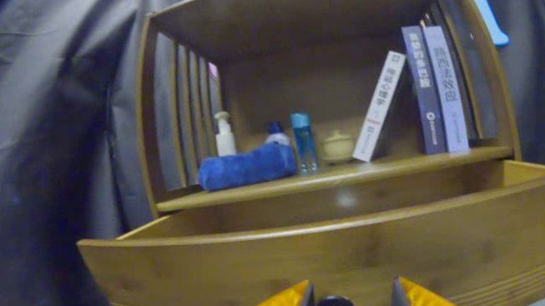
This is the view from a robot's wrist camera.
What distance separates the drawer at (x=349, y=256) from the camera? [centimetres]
It's 15.5 centimetres away.

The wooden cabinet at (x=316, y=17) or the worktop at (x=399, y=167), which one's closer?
The worktop, it seems.

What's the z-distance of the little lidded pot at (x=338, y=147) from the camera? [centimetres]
Roughly 57.9 centimetres from the viewpoint.

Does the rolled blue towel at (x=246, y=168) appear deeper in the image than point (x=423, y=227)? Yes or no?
yes

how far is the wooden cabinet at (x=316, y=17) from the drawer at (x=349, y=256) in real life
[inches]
Just about 22.6 inches.

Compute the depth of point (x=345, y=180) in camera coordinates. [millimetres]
330 millimetres or so.

